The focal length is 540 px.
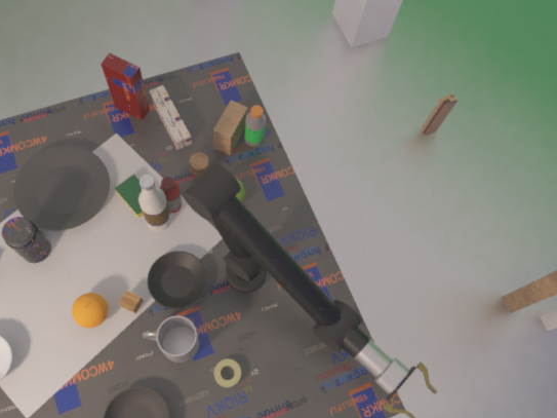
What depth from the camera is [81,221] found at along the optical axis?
4.247ft

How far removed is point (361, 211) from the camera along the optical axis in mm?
2125

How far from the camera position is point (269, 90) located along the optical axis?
230.0cm

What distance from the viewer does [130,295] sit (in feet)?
3.99

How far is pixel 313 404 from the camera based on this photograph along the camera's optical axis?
1.20 meters

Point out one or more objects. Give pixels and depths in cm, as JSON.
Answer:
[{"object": "block", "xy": [130, 301], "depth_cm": 121.2}, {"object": "plate", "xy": [62, 187], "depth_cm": 133.9}, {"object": "mug", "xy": [175, 339], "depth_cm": 122.4}]

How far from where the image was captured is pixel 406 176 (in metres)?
2.20

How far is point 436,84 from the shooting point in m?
2.39

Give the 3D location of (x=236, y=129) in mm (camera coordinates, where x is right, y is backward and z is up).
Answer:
(-107, -1362, 200)

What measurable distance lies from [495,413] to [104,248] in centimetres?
145.1

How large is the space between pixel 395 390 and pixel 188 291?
0.52 m

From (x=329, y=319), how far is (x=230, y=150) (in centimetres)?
52.3

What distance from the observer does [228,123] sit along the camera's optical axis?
4.446 feet

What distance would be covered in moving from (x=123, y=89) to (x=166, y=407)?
76.2cm

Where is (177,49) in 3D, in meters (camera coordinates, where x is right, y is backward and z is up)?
(-0.438, -2.338, 0.692)
